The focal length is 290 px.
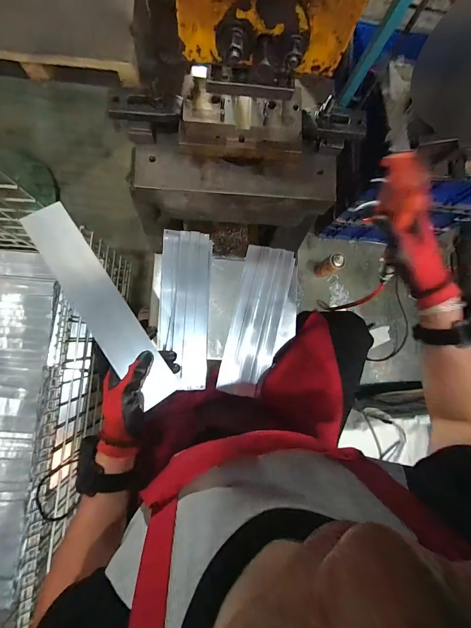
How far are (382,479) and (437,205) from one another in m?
1.031

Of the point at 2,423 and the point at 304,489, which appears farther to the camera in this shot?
the point at 2,423

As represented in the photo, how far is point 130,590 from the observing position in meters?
0.205

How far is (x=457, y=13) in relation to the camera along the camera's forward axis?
77.3 centimetres

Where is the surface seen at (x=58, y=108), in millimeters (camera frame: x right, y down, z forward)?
(-808, -942, 1305)

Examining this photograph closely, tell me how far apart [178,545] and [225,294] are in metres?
0.473

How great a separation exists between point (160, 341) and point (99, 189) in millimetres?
903

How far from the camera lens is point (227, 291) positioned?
64.3 cm

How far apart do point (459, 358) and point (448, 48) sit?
88.7 centimetres

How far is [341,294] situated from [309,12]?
1104 millimetres

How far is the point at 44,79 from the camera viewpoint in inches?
45.19

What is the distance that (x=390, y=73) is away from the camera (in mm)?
820

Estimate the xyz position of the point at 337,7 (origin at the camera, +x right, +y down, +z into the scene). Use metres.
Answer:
(0.092, -0.277, 0.256)

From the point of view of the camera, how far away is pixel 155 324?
62.3 centimetres

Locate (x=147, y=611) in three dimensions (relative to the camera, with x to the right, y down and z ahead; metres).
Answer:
(-0.057, 0.194, 0.191)

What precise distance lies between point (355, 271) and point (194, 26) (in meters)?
1.137

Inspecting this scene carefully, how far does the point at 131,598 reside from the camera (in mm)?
201

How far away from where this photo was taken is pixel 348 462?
29.6 centimetres

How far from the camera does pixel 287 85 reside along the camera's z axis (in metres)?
0.386

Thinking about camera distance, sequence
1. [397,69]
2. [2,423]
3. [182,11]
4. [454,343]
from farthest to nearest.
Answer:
[2,423], [397,69], [454,343], [182,11]

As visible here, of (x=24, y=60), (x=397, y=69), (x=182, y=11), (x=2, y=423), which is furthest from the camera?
(x=24, y=60)

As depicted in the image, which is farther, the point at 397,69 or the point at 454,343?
the point at 397,69

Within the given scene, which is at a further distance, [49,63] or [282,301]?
[49,63]
